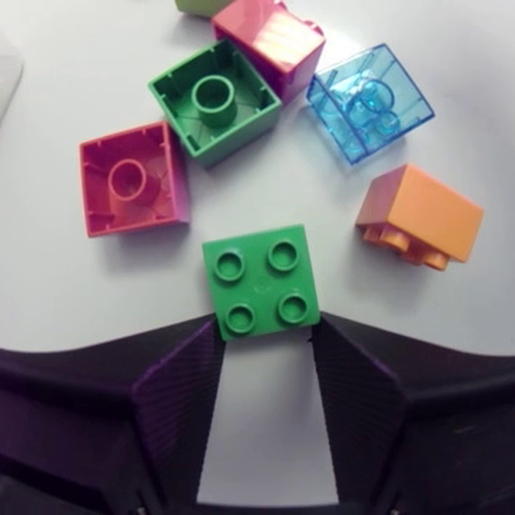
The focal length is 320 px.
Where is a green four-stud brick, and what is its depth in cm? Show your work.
Location: (259, 281)
Edge pixels: (211, 293), (312, 273)
Apparent span = sqrt((312 - 211)^2 + (293 - 273)^2) = 103 px
True span: about 3.2 cm
Depth = focal length * true span / apparent span = 320 * 3.2 / 103 = 9.9 cm
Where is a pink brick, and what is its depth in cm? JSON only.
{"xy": [129, 178], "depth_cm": 9.9}
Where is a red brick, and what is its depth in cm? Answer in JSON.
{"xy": [271, 40], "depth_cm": 8.6}
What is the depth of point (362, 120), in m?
0.100
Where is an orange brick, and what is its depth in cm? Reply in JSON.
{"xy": [422, 216], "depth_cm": 8.7}
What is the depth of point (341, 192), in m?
0.116
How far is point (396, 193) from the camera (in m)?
0.087
